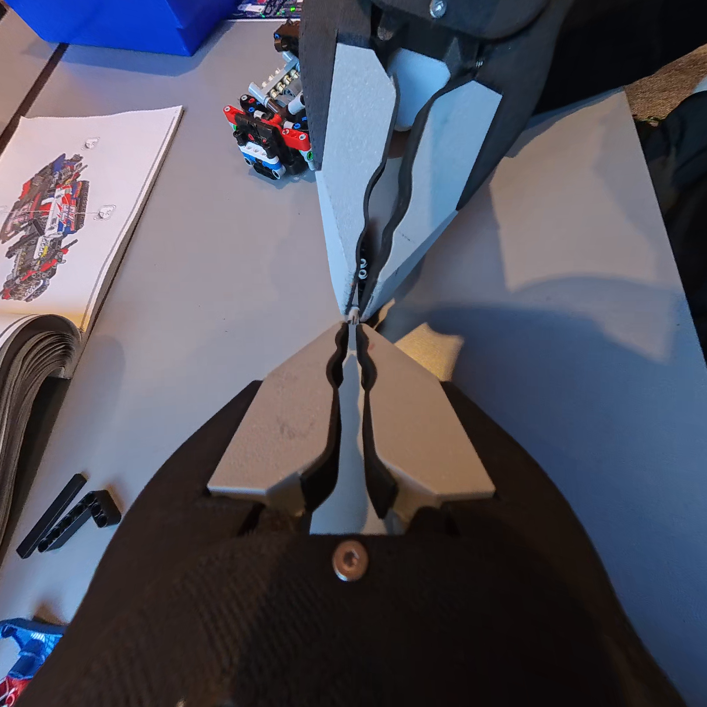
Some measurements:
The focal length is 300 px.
Depth reading at pixel x=263, y=215? Answer in a sentence.

The range from the camera to pixel x=263, y=215 is 22.7 centimeters.

Straight-line distance, pixel x=150, y=67 to pixel x=642, y=285? Answer in a sentence.

Pixel x=150, y=67 and pixel x=642, y=285 sit about 49.8 centimeters from each other.

How much farther into the scene does pixel x=470, y=237 lie than pixel x=649, y=407? Answer in a sentence.

The depth of pixel x=470, y=237 exceeds that of pixel x=649, y=407 by 4.8 centimeters.

